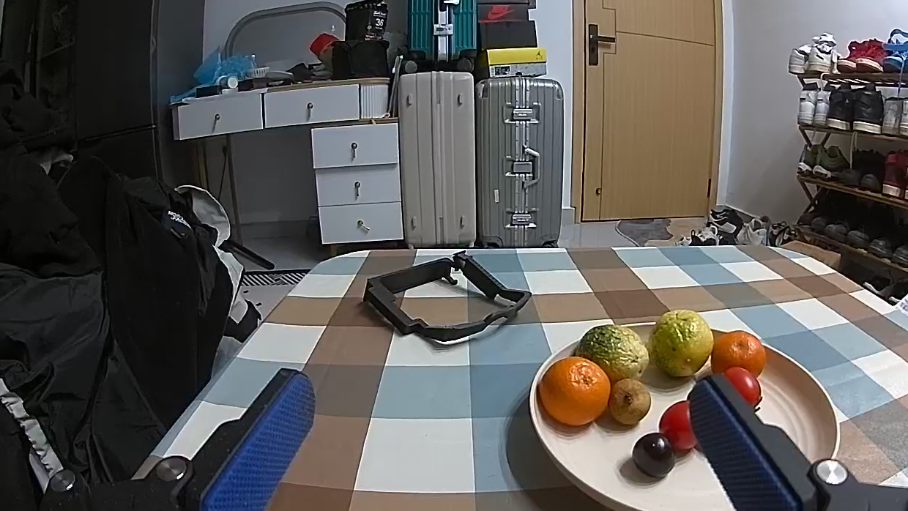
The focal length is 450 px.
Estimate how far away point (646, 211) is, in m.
2.52
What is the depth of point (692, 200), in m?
2.55
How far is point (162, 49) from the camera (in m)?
1.41
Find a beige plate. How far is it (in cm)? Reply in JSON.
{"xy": [592, 455], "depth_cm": 23.1}
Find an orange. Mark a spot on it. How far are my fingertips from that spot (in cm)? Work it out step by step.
Where the fingertips would meet: pixel (500, 358), depth ≈ 13.1 cm
Orange: pixel (575, 389), depth ≈ 24.5 cm
Forward = object depth − fingertip depth = 24.5 − 13.1 = 11.4 cm
Right of the fingertips ≈ 4.3 cm
Down from the fingertips ≈ 5.0 cm
Total distance = √(forward² + right² + down²) = √(11.4² + 4.3² + 5.0²) = 13.2 cm
